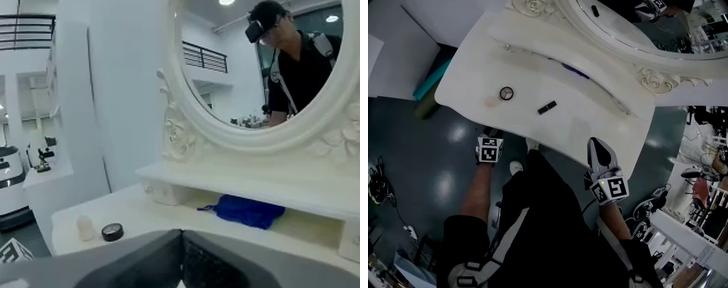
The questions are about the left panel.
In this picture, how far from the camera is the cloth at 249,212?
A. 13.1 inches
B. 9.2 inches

A

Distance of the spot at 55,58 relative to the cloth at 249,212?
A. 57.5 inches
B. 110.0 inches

A

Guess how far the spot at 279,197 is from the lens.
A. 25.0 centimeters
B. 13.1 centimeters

A

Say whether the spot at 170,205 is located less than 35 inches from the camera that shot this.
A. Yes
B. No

A

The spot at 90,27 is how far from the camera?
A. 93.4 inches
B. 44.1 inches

B

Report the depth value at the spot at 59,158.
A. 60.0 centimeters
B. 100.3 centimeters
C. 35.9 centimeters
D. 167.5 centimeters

D

